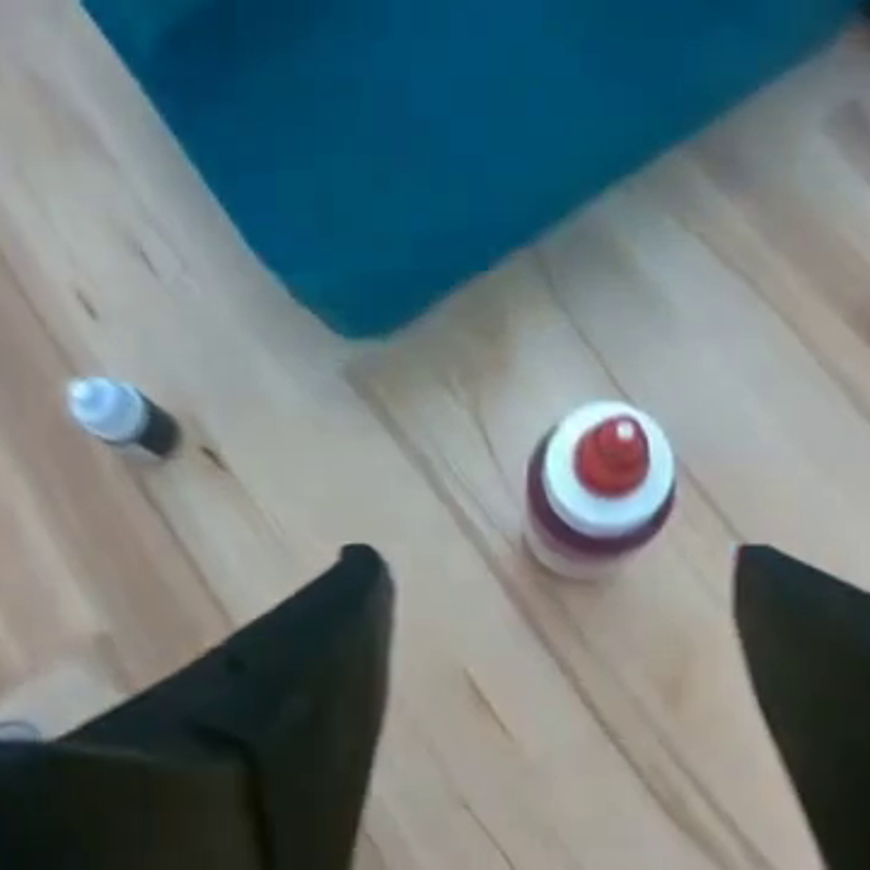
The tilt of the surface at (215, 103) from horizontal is 1°.
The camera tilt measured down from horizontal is 73°.
